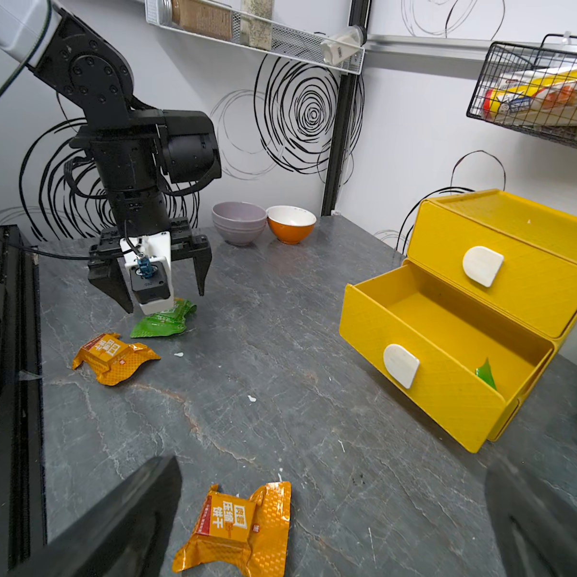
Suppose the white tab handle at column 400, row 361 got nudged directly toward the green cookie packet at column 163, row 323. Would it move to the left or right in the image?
left
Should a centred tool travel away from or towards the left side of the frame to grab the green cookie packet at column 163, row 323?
towards
